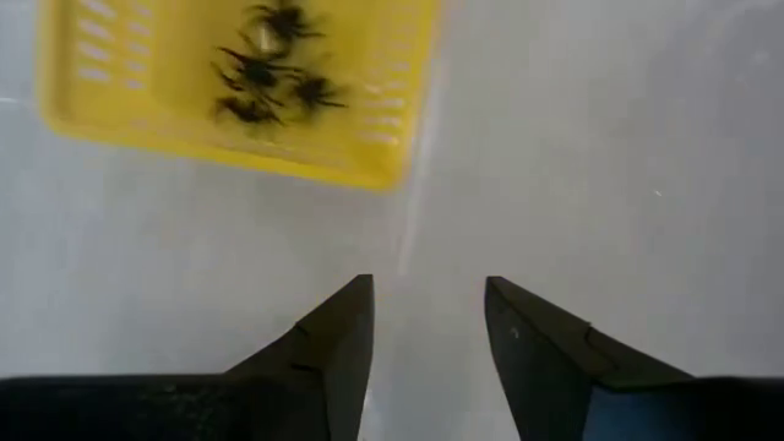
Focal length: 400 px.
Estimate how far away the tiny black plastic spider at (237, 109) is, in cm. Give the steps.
Actual size ≈ 2.5 cm
Opposite edges: (216, 105), (277, 117)
Size in pixels = √((277 - 216)² + (117 - 105)²) = 62 px
Distance from the camera = focal length × actual size / size in pixels = 400 × 2.5 / 62 = 16.1 cm
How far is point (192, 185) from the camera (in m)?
0.181
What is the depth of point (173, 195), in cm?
18.0
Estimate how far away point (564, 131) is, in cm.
22.3
